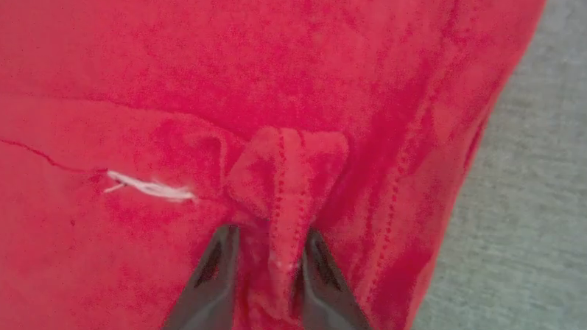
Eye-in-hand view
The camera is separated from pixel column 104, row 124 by 0.12 m.
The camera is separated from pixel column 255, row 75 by 0.11 m.
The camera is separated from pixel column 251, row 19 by 0.11 m.
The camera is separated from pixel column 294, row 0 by 0.10 m.
